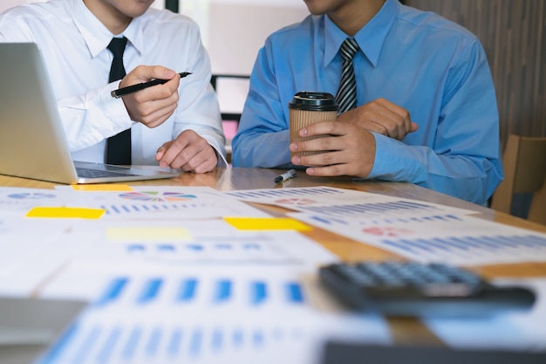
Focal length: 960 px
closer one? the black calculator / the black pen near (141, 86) the black calculator
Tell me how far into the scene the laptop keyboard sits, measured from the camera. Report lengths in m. roughly 1.50 metres
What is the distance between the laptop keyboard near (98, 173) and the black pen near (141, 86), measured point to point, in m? roughly 0.15 metres
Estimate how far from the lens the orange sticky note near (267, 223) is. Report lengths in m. roughly 1.11 metres
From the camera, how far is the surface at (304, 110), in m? roughly 1.48 metres
